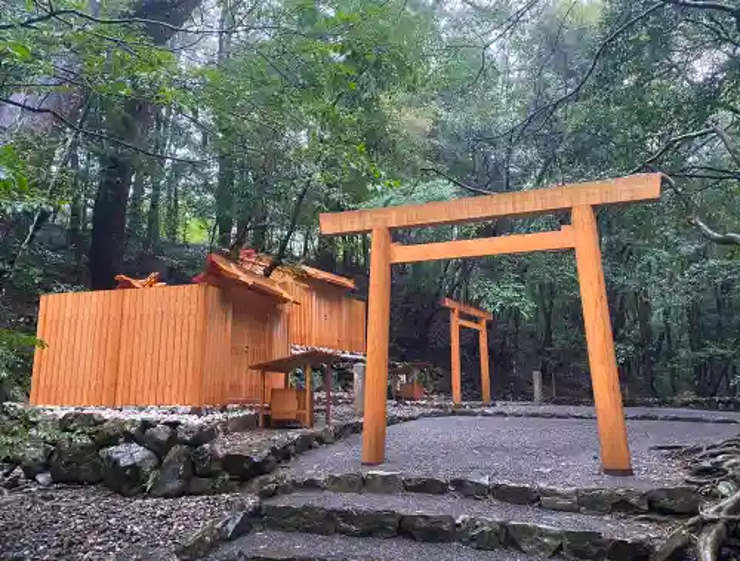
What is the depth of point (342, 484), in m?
5.23
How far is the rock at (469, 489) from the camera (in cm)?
490.0
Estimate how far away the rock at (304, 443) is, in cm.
684.4
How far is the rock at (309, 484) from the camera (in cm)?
537.5
